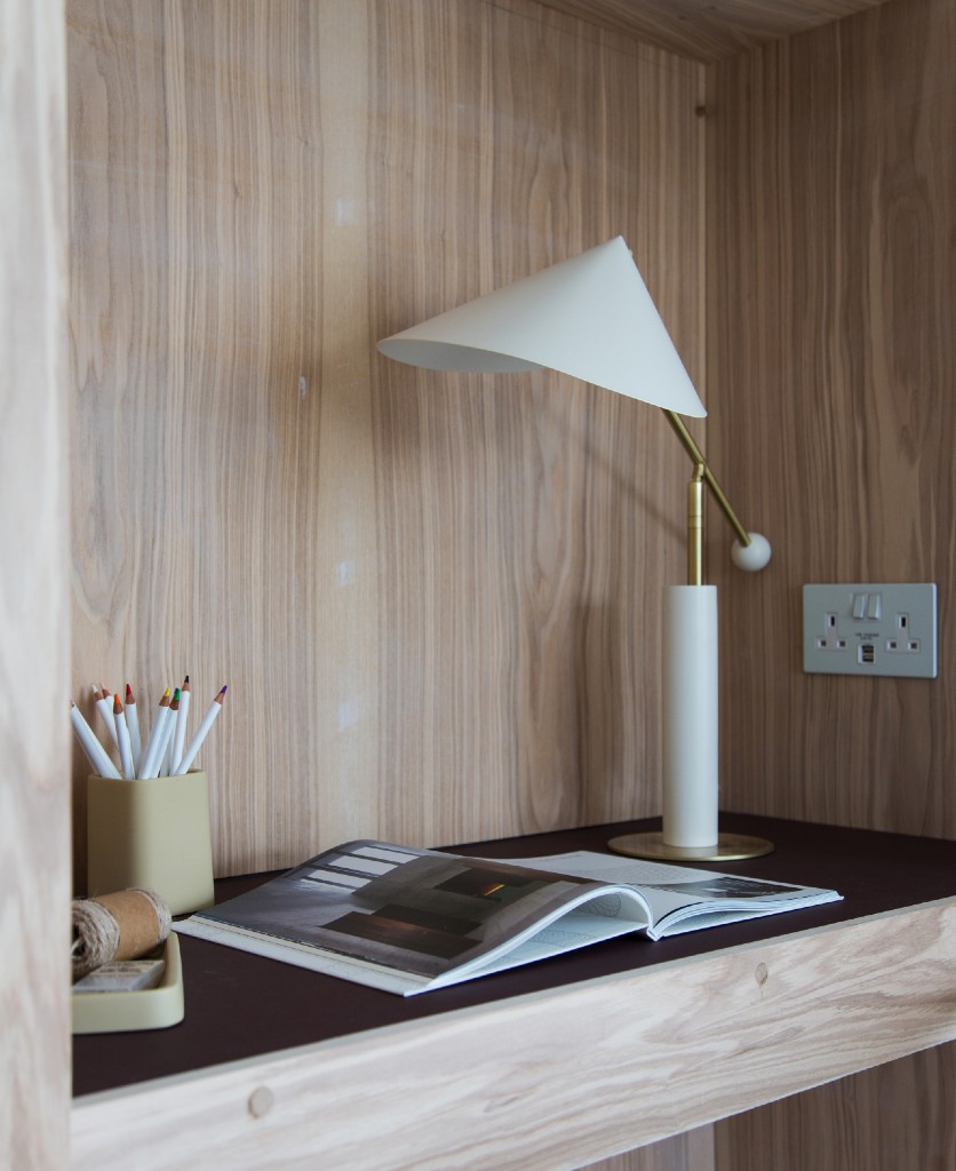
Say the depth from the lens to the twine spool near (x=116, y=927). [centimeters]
The depth is 143.4 cm.
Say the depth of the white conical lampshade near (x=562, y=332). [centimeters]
The depth is 173.0 cm.
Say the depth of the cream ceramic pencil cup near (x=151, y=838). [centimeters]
The depth is 163.4 cm.
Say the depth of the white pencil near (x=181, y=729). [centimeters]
The depth is 168.5 cm.
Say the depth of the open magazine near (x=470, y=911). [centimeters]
The depth is 153.7 cm.
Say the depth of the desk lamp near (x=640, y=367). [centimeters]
The depth is 175.1 cm.
